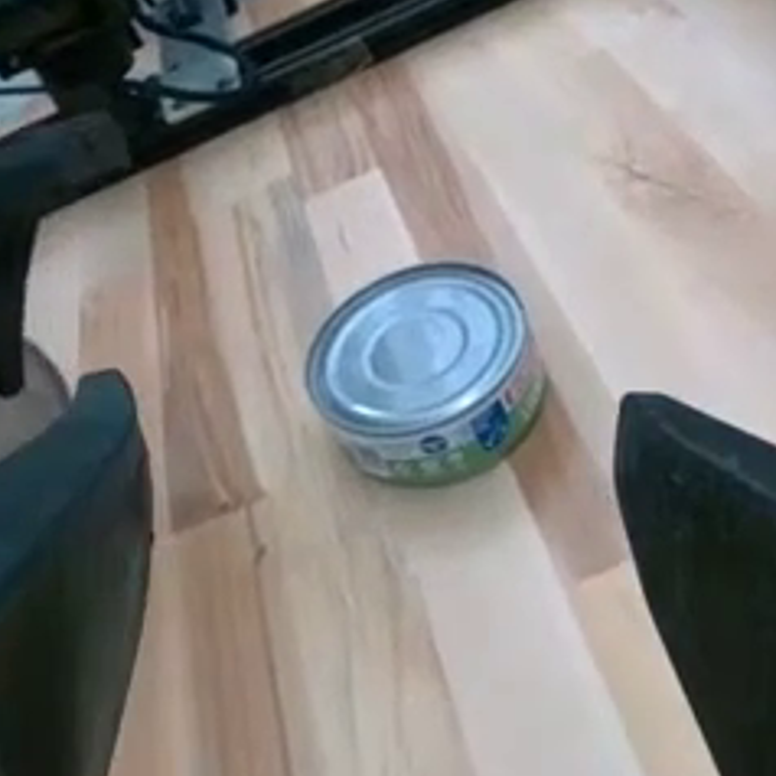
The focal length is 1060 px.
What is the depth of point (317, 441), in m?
0.42
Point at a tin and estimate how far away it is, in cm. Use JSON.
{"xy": [428, 379], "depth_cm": 37.9}
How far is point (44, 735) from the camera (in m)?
0.07
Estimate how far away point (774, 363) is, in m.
0.36
